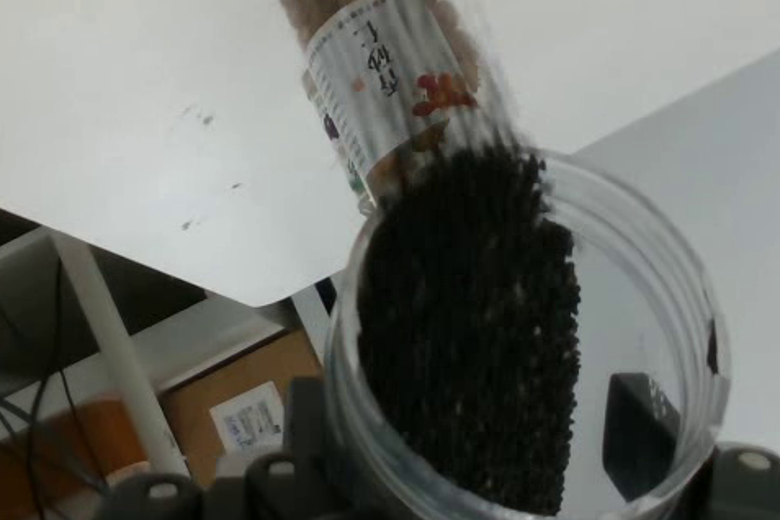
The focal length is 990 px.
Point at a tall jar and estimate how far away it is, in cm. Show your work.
Position in the image: (391, 56)
Edge pixels: (306, 60), (455, 9)
Size in the image = √((455 − 306)² + (60 − 9)²) = 157 px
True size ≈ 6.0 cm
Distance = focal length × true size ÷ size in the image = 990 × 6.0 ÷ 157 = 37.8 cm
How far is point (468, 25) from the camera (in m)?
0.510
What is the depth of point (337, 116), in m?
0.386
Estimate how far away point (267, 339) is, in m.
1.385
